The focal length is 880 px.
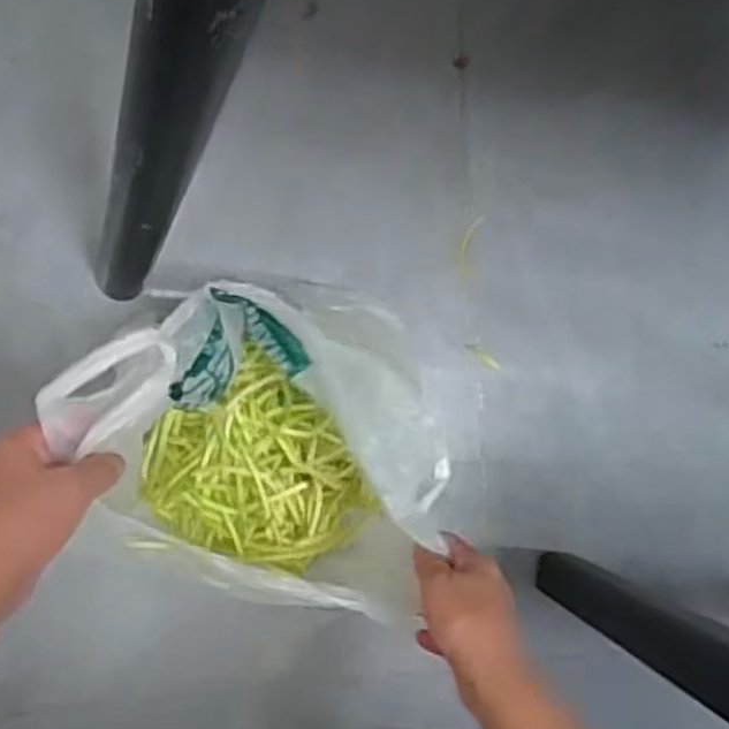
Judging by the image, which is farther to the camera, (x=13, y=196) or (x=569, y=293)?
(x=569, y=293)

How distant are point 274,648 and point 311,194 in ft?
1.31

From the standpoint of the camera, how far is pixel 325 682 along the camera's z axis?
2.511ft

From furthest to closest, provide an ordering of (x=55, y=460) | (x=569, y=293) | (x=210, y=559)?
(x=569, y=293), (x=210, y=559), (x=55, y=460)

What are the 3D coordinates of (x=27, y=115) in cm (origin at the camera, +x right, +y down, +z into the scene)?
(-28.3, -20.9, 73.6)

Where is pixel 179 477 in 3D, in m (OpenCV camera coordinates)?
(-0.138, 0.084, 0.656)

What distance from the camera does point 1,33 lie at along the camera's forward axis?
2.390 ft

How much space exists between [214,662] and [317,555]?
5.66 inches

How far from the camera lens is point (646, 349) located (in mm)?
828

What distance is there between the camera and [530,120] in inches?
32.37

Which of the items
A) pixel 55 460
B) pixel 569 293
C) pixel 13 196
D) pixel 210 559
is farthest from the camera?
pixel 569 293

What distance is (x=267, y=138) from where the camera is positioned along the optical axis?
78.6 cm

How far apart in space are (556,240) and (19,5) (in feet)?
1.67

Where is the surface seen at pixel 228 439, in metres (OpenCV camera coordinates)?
(-0.101, 0.055, 0.651)

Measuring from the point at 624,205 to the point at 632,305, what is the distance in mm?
96

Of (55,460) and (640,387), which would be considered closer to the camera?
(55,460)

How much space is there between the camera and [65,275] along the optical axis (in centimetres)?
74.3

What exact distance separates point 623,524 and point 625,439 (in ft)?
0.26

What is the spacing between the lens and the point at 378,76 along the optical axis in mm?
804

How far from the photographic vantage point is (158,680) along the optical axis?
75.1 centimetres

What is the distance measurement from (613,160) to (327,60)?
0.938ft

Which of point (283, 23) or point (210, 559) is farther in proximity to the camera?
point (283, 23)

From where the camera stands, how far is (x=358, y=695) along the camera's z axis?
0.77m
